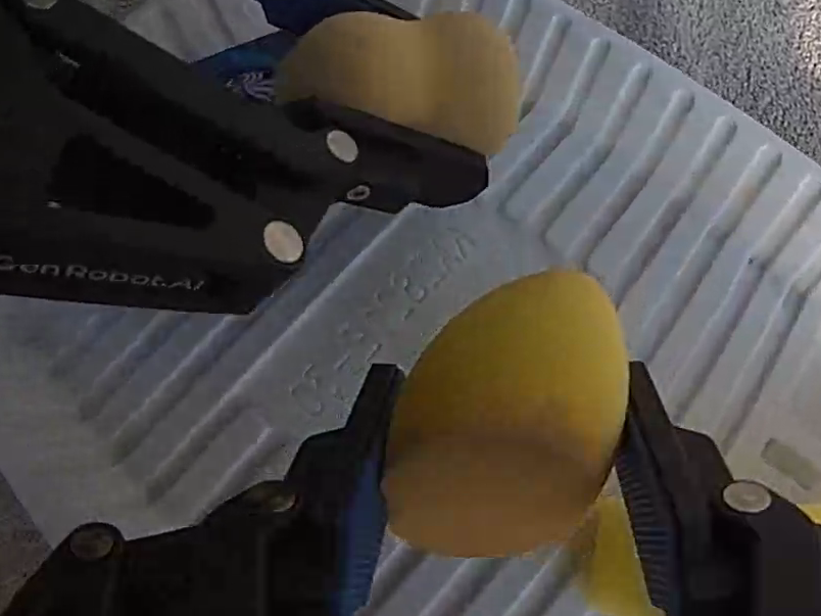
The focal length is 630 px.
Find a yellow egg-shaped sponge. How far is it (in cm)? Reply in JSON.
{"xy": [514, 423], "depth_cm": 8.8}
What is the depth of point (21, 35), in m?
0.069
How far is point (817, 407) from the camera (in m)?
0.157
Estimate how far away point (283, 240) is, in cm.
9.4
